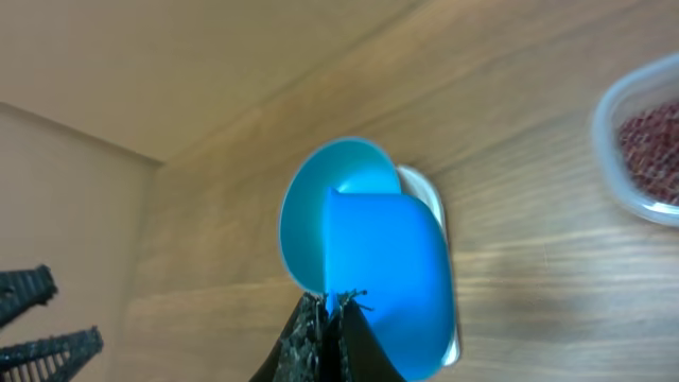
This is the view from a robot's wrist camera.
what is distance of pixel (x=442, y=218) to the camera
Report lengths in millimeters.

About 373 mm.

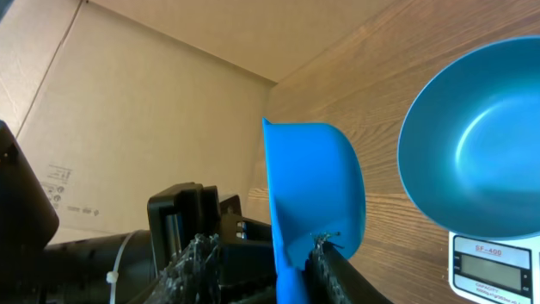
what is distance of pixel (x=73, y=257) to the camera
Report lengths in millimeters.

About 144 mm.

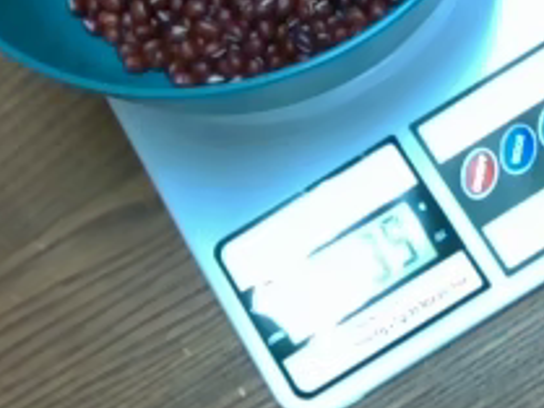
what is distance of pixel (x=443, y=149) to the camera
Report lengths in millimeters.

About 263 mm.

